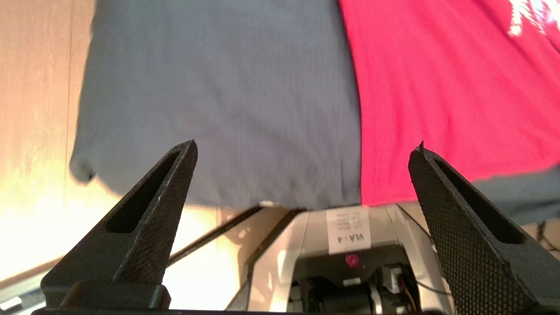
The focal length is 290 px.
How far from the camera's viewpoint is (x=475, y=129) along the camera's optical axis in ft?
1.07

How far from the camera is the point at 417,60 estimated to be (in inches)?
11.98

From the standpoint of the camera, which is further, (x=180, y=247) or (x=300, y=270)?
(x=180, y=247)

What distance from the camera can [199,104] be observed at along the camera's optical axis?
0.890 ft

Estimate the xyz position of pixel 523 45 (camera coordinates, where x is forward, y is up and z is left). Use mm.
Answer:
(330, 137, -283)

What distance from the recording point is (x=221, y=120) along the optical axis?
278 mm

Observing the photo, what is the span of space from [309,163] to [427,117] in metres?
0.14

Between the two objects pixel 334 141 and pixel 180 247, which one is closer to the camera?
pixel 334 141

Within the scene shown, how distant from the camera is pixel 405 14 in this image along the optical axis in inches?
11.89

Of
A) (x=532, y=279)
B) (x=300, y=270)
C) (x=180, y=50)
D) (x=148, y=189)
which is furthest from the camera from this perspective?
(x=300, y=270)

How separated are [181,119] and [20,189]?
2.566ft

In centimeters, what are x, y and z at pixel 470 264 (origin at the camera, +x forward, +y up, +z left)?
(8.1, -2.9, -5.5)

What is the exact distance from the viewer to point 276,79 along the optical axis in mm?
282

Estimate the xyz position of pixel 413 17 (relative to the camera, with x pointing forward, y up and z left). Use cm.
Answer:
(30.4, 15.6, -14.2)

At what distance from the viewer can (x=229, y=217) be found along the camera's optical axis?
85.3cm

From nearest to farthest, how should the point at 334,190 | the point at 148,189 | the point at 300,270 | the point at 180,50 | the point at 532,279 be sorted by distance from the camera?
1. the point at 532,279
2. the point at 148,189
3. the point at 180,50
4. the point at 334,190
5. the point at 300,270

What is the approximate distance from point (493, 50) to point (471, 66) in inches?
1.44

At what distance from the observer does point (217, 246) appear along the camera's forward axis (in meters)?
0.85

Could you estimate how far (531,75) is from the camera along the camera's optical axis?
13.17 inches

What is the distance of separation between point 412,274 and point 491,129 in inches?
18.31

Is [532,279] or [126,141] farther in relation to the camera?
[126,141]

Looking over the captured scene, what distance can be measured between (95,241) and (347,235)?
2.029 feet

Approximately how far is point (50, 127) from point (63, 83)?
0.13 m
